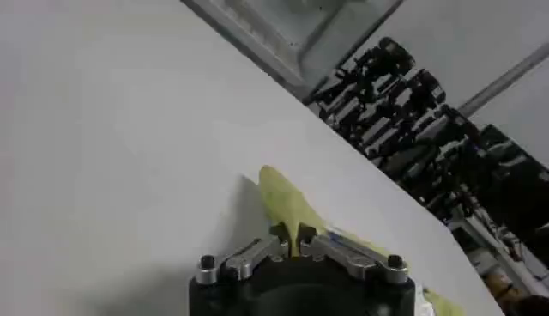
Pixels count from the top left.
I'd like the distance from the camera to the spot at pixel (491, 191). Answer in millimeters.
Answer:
Estimated at 1659 mm.
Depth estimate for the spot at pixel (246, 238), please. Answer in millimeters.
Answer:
Its depth is about 226 mm.
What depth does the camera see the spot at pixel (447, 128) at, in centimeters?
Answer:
That's 137.7 cm.
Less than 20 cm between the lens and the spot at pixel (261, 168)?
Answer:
No.
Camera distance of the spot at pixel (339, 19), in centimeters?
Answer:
The spot at pixel (339, 19) sits about 112.0 cm away.
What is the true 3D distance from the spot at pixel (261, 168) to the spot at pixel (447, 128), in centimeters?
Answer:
It's about 137.9 cm.
